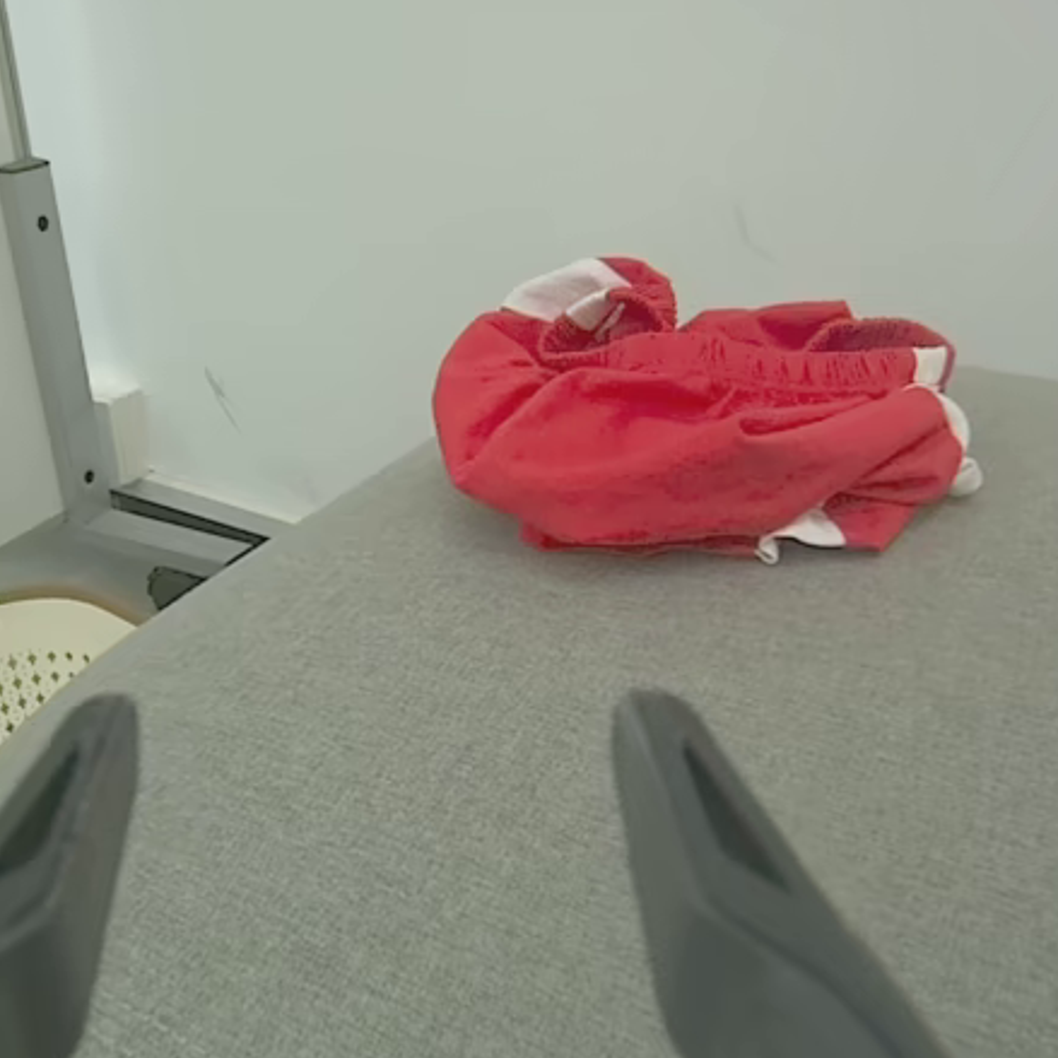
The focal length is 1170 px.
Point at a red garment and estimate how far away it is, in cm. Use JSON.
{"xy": [803, 427], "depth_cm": 34.3}
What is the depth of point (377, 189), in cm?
83.4
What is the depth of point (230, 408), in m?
1.004
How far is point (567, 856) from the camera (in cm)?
28.3
